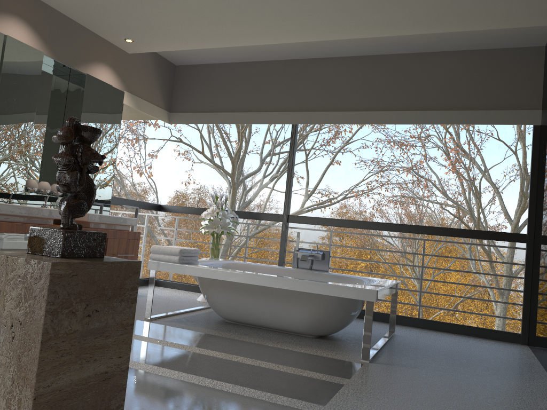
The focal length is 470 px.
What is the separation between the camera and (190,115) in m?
6.29

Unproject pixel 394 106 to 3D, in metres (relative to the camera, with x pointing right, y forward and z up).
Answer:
(1.36, 5.31, 1.05)

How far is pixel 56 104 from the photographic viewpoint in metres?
4.93

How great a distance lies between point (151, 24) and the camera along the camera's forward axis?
473cm

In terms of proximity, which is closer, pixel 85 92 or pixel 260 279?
pixel 260 279

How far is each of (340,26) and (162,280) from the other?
3858 mm

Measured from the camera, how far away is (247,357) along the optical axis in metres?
3.11

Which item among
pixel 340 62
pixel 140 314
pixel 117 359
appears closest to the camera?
pixel 117 359

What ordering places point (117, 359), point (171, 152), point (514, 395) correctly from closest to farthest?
point (117, 359)
point (514, 395)
point (171, 152)

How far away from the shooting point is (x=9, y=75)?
163 inches

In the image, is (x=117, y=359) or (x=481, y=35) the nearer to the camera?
(x=117, y=359)

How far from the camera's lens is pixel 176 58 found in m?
6.21

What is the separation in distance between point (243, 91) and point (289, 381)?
4177mm

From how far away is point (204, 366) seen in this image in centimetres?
281

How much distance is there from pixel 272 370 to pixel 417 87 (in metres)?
3.66

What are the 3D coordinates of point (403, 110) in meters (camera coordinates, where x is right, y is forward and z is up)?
(1.44, 5.27, 1.00)

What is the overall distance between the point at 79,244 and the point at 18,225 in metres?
2.99

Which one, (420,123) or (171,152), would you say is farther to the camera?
(171,152)

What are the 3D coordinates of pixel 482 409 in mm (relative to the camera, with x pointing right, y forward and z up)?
(1118, 2533, -1118)

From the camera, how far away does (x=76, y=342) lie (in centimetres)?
116

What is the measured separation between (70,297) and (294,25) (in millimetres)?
3851

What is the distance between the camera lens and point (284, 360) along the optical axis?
3.13 metres

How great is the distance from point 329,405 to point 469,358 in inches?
75.6
